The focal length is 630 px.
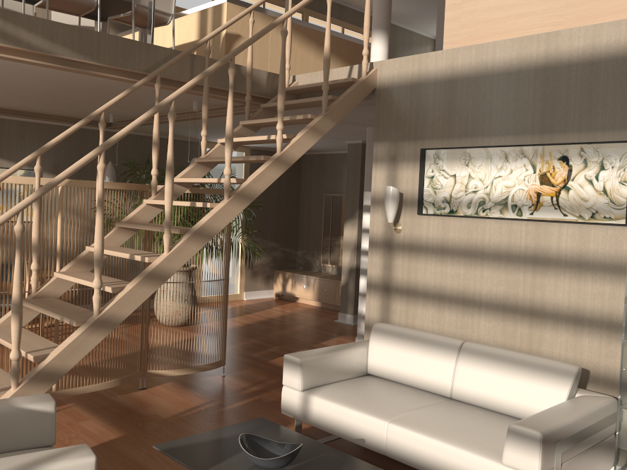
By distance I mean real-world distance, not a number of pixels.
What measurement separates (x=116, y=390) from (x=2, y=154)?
377 centimetres

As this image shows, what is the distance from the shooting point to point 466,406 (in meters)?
3.70

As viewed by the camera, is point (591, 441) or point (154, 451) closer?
point (591, 441)

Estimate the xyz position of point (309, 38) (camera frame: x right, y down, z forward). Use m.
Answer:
(-0.05, -2.26, 7.20)

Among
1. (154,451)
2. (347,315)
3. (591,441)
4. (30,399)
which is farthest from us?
(347,315)

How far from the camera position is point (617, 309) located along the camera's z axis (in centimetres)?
360

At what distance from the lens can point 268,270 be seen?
33.5 feet

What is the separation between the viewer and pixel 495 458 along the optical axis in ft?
9.76

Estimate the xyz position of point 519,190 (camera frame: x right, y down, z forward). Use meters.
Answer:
(1.34, -0.29, 4.03)

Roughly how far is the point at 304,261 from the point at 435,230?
606 centimetres

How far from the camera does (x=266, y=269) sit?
10.2 m

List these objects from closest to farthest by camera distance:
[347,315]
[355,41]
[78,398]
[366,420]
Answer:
[366,420] → [78,398] → [355,41] → [347,315]

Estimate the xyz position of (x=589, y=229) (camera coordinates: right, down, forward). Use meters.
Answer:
(1.66, -0.03, 3.71)

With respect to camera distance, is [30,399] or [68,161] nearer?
[30,399]

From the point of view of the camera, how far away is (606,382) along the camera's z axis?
3648mm

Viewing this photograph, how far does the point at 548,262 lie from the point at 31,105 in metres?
5.67

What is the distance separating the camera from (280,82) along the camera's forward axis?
169 inches

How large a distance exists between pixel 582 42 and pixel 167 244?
2781 millimetres

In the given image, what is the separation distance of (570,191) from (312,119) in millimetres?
1873

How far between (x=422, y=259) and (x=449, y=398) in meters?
1.12

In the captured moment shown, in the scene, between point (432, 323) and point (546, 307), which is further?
point (432, 323)

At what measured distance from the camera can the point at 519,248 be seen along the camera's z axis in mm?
4045

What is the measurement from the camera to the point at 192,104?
244 inches
